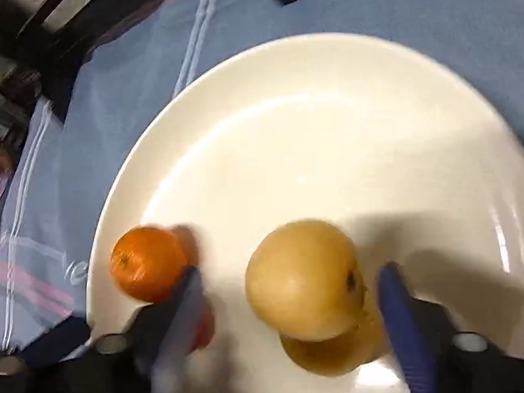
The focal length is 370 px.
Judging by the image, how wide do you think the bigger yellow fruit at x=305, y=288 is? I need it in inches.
Around 1.4 in, I'd say.

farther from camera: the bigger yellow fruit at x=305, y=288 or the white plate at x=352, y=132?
I'd go with the white plate.

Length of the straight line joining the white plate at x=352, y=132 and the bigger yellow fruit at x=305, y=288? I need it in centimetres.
9.1 cm or so.

